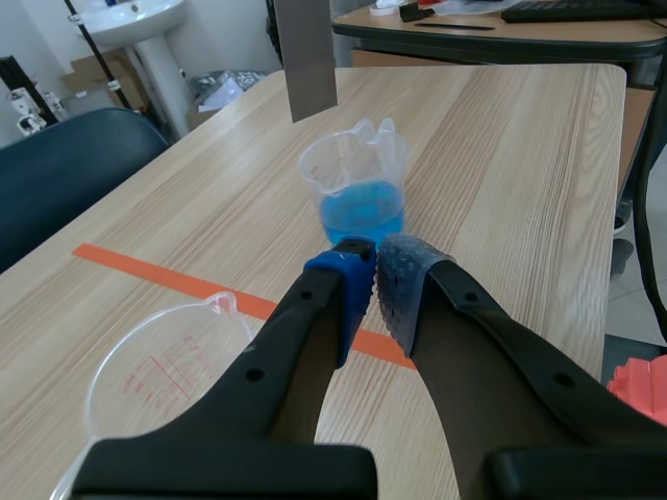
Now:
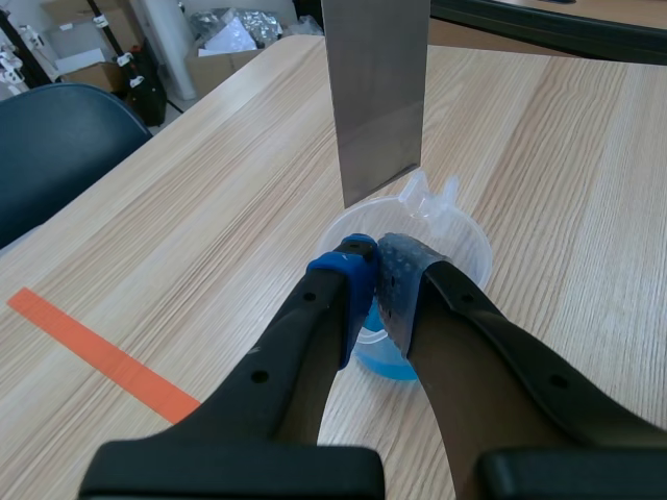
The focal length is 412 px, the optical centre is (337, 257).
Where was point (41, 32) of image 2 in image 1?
[60, 99]
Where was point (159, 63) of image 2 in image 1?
[163, 121]
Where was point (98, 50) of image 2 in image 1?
hidden
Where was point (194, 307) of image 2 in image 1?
[214, 238]
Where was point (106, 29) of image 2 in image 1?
[119, 91]
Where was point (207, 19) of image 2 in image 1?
[206, 80]
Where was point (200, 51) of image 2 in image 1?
[200, 107]
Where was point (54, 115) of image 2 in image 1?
[98, 131]
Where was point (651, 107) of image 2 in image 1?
[546, 90]
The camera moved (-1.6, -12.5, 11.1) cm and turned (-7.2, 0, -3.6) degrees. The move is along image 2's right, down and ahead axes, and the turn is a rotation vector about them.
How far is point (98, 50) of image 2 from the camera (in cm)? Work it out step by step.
In image 1: hidden, so can't triangulate
Depth by eye ≈ 192.9 cm
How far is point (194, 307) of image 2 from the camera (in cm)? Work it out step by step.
In image 1: (214, 238)
Lens distortion: small
Corrected for the turn = (214, 238) rotated by (7.2, 0, 3.6) degrees = (215, 178)
Shift in y = 178 − 307 = -129 px
Pixels from centre = 178 − 257 = -79 px
Depth = (focal length × move down − pixels from centre × move ahead) ÷ shift = (412 × (-12.5) − (-79) × 11.1) ÷ (-129) = (-5150 − (-876.9)) ÷ (-129) = -4273.1 ÷ (-129) = 33.1 cm
